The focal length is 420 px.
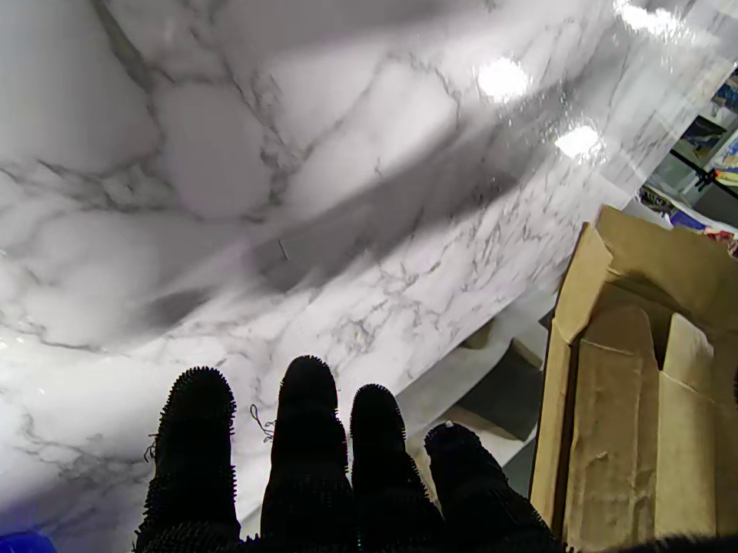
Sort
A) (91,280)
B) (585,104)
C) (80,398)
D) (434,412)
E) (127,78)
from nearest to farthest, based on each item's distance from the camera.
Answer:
1. (127,78)
2. (91,280)
3. (80,398)
4. (585,104)
5. (434,412)

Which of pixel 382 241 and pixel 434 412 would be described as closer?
pixel 382 241

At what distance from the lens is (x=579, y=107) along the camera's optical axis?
0.939ft

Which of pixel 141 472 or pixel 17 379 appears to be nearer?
pixel 17 379

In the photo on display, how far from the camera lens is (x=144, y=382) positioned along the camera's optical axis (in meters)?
0.175

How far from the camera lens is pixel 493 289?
20.00 inches

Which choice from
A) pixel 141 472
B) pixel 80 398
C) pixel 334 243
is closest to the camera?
pixel 80 398

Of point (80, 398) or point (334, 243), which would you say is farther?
point (334, 243)

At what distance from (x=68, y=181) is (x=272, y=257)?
79mm

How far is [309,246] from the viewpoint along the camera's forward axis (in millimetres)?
186

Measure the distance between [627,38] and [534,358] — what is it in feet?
2.645

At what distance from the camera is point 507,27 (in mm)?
172

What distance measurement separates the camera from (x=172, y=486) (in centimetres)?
9.3

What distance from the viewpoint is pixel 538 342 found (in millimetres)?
991

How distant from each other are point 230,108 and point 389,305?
0.668ft

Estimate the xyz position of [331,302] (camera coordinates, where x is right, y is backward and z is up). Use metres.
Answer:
(-0.020, -0.239, -0.015)

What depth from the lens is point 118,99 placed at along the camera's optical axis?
9.8 centimetres

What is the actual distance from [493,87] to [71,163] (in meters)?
0.170

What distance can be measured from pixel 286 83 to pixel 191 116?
28 millimetres

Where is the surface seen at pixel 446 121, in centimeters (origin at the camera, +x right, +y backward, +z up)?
(3.5, -18.9, 7.0)

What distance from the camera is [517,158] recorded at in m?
0.275

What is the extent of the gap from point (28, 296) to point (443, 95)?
15.7 cm

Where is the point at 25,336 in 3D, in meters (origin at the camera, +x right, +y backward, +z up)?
(-0.097, -0.125, -0.017)
